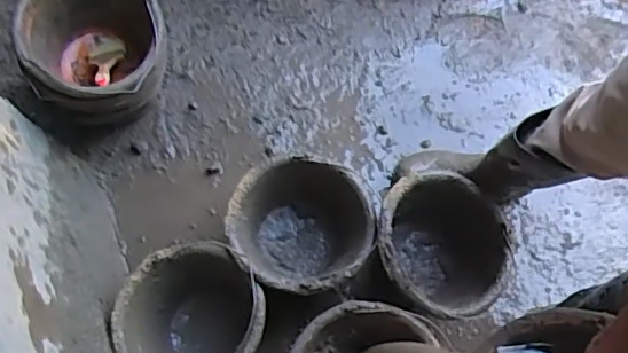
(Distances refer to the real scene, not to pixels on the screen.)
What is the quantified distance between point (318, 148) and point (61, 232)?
53.2cm

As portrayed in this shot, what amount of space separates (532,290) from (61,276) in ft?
2.83

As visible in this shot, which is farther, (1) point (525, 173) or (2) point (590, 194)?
(2) point (590, 194)

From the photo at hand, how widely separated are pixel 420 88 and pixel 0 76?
3.053ft

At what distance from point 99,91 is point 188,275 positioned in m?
0.38

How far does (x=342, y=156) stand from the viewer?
1.34 metres

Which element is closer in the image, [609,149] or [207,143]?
[609,149]

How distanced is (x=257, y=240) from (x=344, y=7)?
1.958 ft

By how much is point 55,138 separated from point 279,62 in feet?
1.64

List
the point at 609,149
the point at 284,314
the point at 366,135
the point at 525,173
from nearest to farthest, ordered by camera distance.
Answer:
the point at 609,149, the point at 525,173, the point at 284,314, the point at 366,135

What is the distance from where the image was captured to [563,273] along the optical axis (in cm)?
125.6

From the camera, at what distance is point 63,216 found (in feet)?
3.73

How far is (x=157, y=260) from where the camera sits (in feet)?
3.69

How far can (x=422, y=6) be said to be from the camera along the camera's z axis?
1486 millimetres

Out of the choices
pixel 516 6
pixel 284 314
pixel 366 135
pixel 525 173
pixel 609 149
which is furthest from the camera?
pixel 516 6

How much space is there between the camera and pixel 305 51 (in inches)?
57.10

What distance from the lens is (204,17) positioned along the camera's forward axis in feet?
4.84

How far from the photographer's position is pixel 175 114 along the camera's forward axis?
4.564 feet

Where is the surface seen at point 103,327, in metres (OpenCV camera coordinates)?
(-0.363, 0.260, 1.103)

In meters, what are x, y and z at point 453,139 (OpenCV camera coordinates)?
(0.295, -0.079, 1.356)

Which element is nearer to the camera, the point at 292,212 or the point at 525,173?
the point at 525,173

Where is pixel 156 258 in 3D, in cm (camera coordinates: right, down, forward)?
(-27.7, 14.4, 112.4)

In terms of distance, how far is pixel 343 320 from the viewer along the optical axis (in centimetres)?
109.4
